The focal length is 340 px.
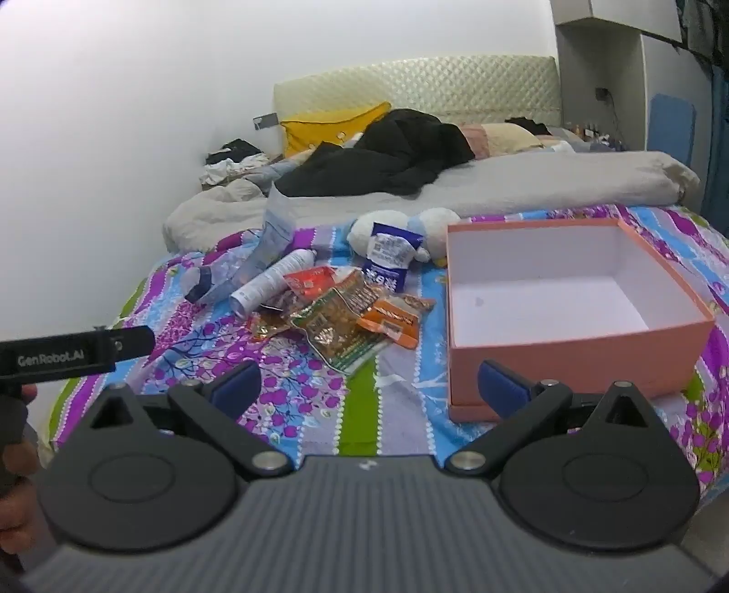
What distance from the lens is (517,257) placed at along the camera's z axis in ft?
1.847

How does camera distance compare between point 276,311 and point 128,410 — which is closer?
point 128,410

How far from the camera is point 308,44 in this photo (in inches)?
69.10

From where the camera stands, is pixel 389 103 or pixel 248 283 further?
pixel 389 103

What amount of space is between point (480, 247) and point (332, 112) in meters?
1.677

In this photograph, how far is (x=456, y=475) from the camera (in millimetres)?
53

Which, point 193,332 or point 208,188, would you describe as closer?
point 193,332

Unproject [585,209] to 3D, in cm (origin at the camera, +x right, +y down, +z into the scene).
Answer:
(52.8, -18.0, 69.7)

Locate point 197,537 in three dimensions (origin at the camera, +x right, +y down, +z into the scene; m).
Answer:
(-0.026, 0.038, 0.034)

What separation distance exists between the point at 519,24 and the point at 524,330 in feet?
7.051

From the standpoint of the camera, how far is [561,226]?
0.517m

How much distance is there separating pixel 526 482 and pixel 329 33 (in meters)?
2.338

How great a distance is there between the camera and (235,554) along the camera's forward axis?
0.032m

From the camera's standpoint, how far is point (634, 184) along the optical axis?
29.26 inches

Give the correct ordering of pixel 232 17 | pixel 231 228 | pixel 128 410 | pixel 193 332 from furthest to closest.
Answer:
pixel 232 17 → pixel 231 228 → pixel 193 332 → pixel 128 410

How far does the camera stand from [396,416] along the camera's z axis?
1.276ft

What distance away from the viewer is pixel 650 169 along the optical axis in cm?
76.3

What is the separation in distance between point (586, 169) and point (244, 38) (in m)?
2.183

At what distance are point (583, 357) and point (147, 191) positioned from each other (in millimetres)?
1757

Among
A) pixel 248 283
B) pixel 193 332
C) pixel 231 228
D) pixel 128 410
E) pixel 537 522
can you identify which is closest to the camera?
pixel 537 522

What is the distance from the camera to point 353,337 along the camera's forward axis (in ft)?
1.690

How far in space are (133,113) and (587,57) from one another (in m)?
2.682

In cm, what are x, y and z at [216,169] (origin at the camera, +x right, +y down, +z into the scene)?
(-93.2, -68.1, 180.3)
